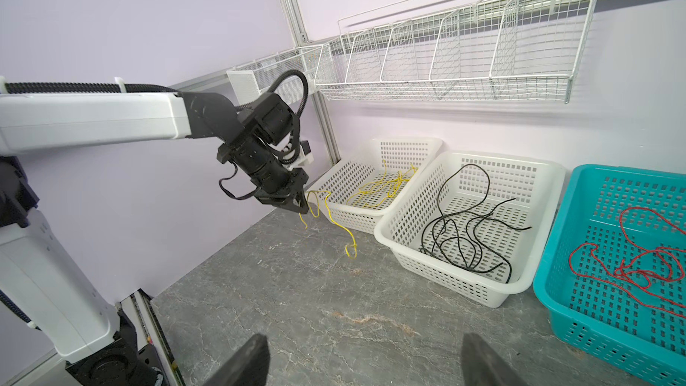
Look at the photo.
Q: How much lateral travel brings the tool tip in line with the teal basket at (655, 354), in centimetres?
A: 29.4 cm right
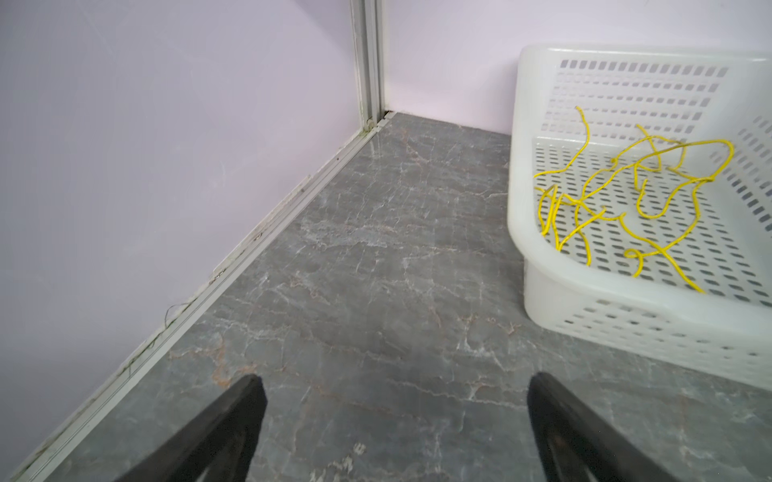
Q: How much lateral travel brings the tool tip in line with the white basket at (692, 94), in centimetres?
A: 32.3 cm right
